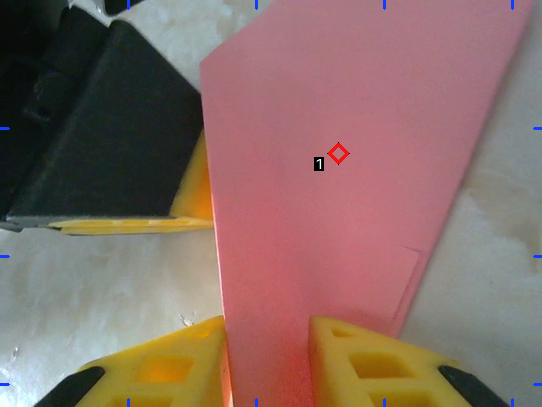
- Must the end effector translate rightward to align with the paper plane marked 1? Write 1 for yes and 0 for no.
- 1
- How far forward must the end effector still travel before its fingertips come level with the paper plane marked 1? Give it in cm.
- 4.8 centimetres
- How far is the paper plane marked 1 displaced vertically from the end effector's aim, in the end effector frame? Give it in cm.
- 3.8 centimetres up
